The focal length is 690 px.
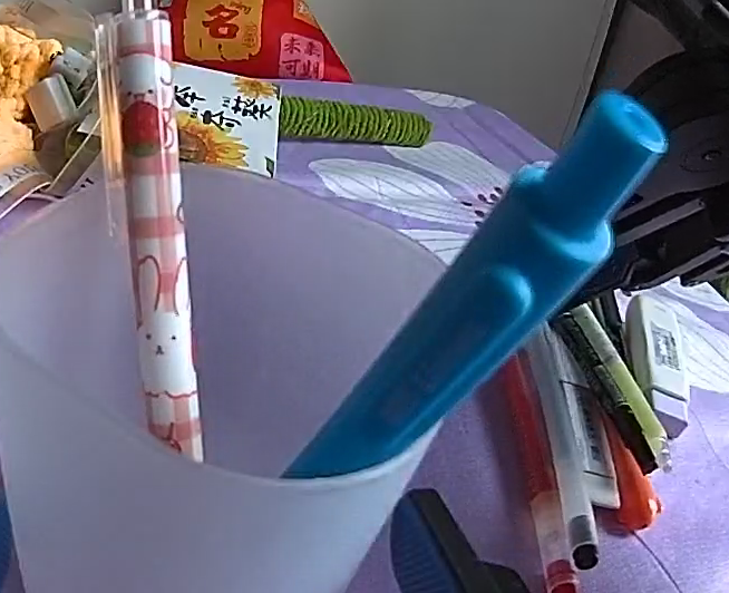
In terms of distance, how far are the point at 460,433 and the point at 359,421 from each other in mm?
149

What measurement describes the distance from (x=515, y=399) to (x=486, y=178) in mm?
198

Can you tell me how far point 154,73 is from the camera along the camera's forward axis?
106 mm

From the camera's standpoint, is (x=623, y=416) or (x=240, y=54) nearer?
(x=623, y=416)

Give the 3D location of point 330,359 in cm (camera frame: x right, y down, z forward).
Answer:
(-0.6, 1.1, 12.5)

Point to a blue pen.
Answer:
[475,300]

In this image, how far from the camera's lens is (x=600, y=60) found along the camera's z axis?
2.925 feet

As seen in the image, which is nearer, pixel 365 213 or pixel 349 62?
pixel 365 213

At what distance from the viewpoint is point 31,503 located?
3.56 inches

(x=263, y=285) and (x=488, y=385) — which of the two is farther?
(x=488, y=385)

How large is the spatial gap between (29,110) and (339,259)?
0.230 metres

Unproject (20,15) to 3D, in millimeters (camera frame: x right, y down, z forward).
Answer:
(-165, -145, 290)

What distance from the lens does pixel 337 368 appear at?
12.5 cm

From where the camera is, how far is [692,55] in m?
0.147

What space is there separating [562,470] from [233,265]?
0.452 ft

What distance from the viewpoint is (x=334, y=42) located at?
696 millimetres

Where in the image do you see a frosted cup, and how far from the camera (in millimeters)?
(196, 478), 75 millimeters

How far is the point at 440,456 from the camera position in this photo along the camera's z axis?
0.701ft

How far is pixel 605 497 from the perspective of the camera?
0.678 feet

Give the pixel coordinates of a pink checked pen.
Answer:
[157, 255]
